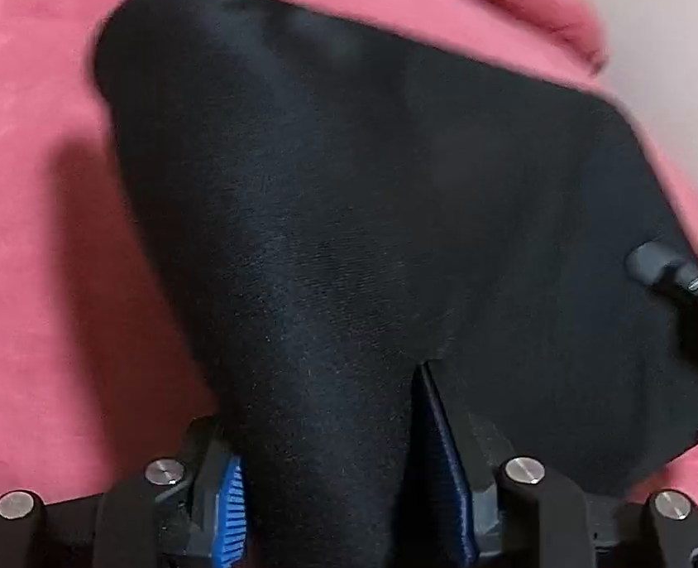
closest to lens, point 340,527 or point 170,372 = point 340,527
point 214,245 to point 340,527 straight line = 63mm
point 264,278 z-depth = 101mm
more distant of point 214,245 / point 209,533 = point 214,245
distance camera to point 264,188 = 109mm
